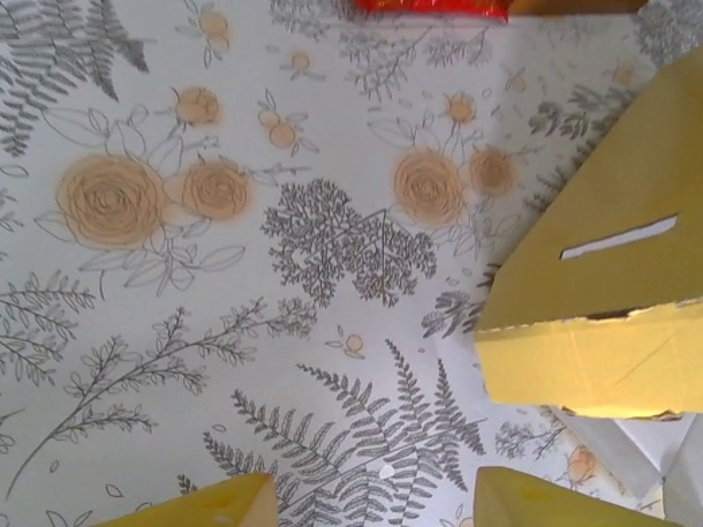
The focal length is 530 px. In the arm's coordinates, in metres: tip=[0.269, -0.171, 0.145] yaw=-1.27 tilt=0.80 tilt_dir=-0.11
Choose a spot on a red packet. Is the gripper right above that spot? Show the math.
Red packet: at (474, 0)
Spot straight below the gripper: (253, 470)
Gap right in the image ≈ 0.108 m
Gap up in the image ≈ 0.248 m
Image right, in the arm's axes = (cos(yaw), sin(yaw)) = (cos(-1.27), sin(-1.27)) = (0.296, -0.955)
Image up, in the arm's axes = (-sin(yaw), cos(yaw)) = (0.955, 0.296)
Move = gap right × image right + gap up × image up = 0.108 × (0.296, -0.955) + 0.248 × (0.955, 0.296) = (0.269, -0.030) m
Target = tip + move = (0.269, -0.171) + (0.269, -0.030) = (0.538, -0.201) m
Length of the move = √(0.269² + (-0.030)²) = 0.271 m
Lined up (within 0.02 m)? 0.271 ≥ 0.02, so no
